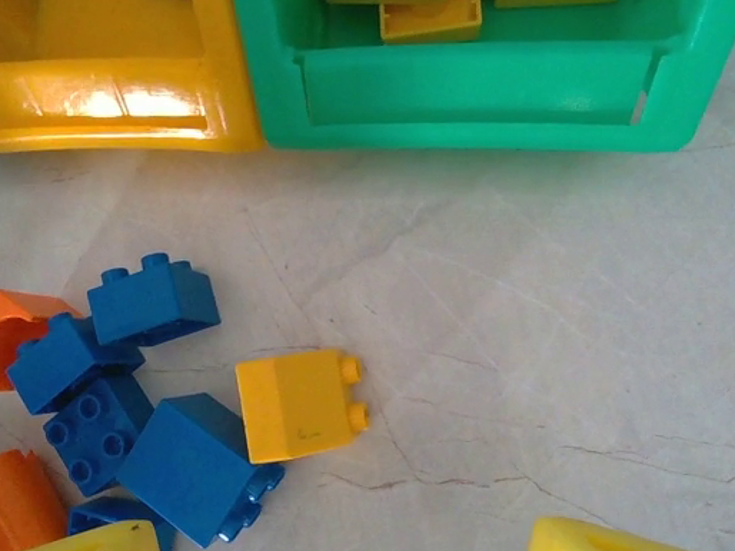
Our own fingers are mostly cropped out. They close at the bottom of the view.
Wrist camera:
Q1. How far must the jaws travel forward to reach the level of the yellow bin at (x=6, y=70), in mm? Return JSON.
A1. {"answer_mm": 126}

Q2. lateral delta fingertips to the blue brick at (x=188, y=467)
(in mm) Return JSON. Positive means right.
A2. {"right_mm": -47}

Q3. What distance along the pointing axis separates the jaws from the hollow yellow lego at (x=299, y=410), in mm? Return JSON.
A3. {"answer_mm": 78}

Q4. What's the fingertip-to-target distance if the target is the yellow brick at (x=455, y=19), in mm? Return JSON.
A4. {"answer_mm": 164}

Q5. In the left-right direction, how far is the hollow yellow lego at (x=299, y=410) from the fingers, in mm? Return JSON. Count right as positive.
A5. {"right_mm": -12}

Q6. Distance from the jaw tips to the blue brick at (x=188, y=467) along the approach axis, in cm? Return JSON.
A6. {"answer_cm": 7.2}

